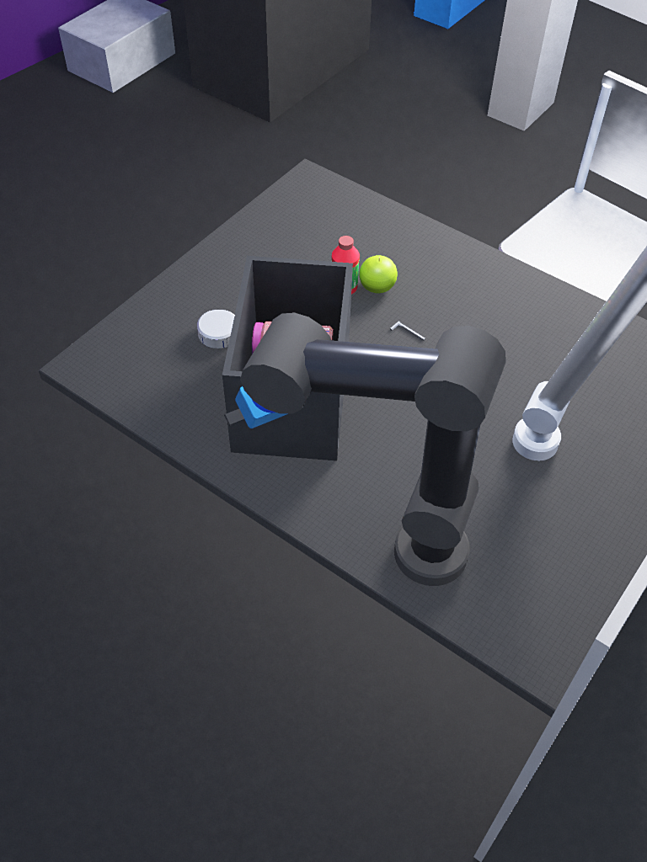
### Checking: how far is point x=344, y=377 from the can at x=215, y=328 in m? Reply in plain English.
Between point x=344, y=377 and the can at x=215, y=328, the distance is 0.70 meters.

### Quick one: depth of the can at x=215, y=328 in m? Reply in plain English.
The depth at the can at x=215, y=328 is 1.89 meters.

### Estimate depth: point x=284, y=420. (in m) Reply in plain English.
Looking through the camera, point x=284, y=420 is about 1.66 meters away.

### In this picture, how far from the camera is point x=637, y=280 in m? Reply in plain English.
From the lens, point x=637, y=280 is about 1.37 meters away.

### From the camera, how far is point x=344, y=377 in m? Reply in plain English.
The camera's distance to point x=344, y=377 comes out to 1.26 meters.

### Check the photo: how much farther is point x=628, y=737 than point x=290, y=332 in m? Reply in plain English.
Relative to the camera, point x=628, y=737 is deeper than point x=290, y=332 by 1.03 meters.

